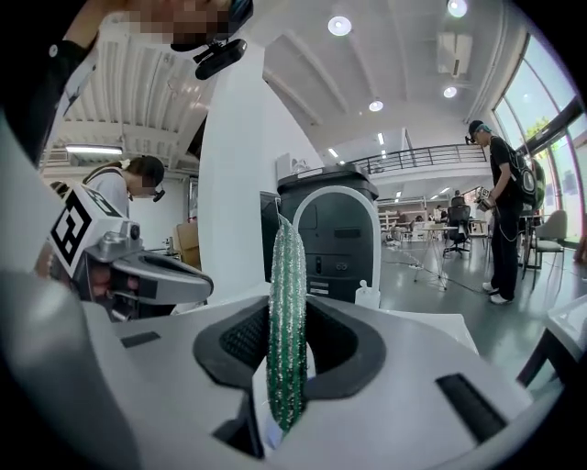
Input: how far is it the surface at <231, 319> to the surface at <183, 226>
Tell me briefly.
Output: distance from the surface at <231, 319> to the surface at <183, 226> is roughly 62.9 in
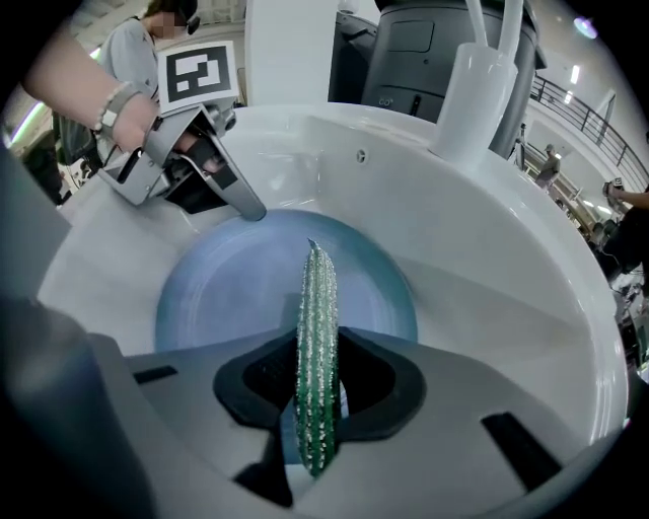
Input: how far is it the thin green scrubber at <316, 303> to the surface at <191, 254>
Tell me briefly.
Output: distance from the thin green scrubber at <316, 303> to the surface at <191, 254> is roughly 6.9 in
